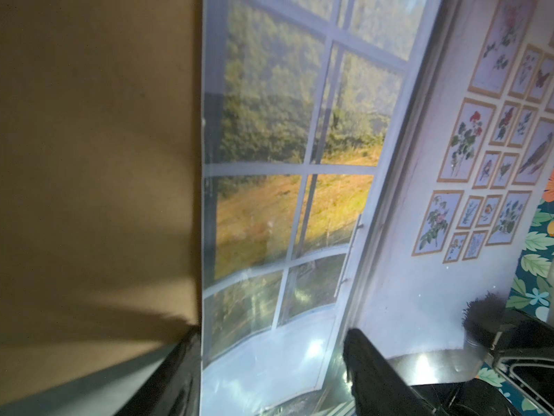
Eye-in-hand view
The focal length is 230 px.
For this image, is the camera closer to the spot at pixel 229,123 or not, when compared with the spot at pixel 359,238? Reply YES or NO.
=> YES.
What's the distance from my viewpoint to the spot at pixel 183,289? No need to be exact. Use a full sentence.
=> The estimated depth of the spot at pixel 183,289 from the camera is 0.08 meters.
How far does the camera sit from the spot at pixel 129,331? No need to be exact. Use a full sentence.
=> The distance between the camera and the spot at pixel 129,331 comes out to 0.07 meters.
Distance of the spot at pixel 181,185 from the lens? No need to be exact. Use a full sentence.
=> The estimated depth of the spot at pixel 181,185 from the camera is 0.07 meters.
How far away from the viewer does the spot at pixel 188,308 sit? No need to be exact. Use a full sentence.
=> Seen from the camera, the spot at pixel 188,308 lies at a depth of 0.08 meters.
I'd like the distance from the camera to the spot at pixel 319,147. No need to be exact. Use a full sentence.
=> The distance between the lens and the spot at pixel 319,147 is 0.08 meters.
